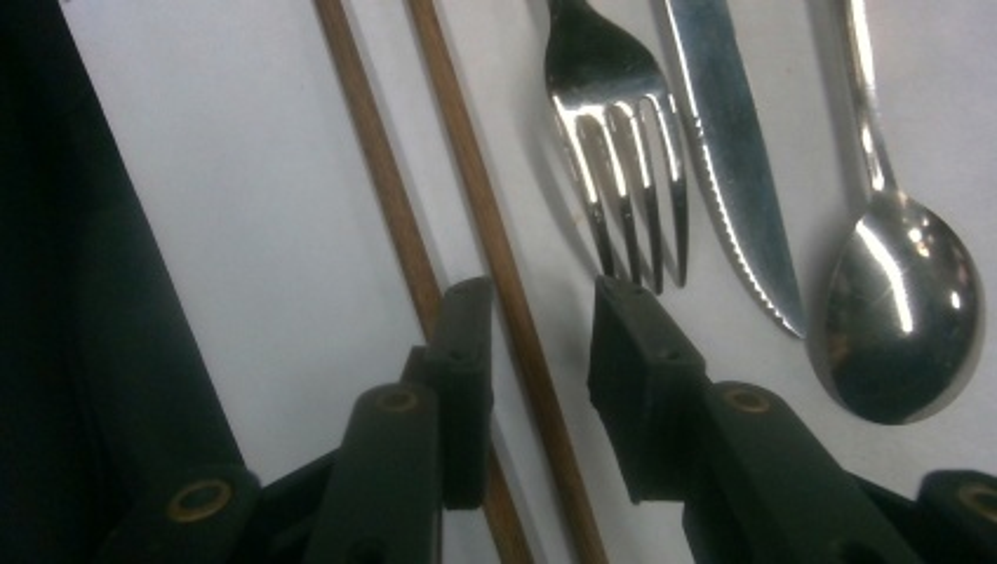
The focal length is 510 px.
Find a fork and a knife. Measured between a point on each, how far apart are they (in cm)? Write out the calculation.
Fork: at (600, 66), depth ~ 10.5 cm
Knife: at (716, 92), depth ~ 11.7 cm
Difference across the image ~ 2.9 cm
Depth difference = 11.7 - 10.5 = 1.2 cm
Distance = sqrt(difference across the image**2 + depth difference**2) = sqrt(2.9**2 + 1.2**2) = 3.1 cm
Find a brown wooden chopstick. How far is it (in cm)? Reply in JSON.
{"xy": [412, 257], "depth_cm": 11.8}
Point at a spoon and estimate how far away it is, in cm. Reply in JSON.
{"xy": [904, 292], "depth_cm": 11.5}
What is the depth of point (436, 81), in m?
0.12
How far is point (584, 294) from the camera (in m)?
0.12
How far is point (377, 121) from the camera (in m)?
0.12
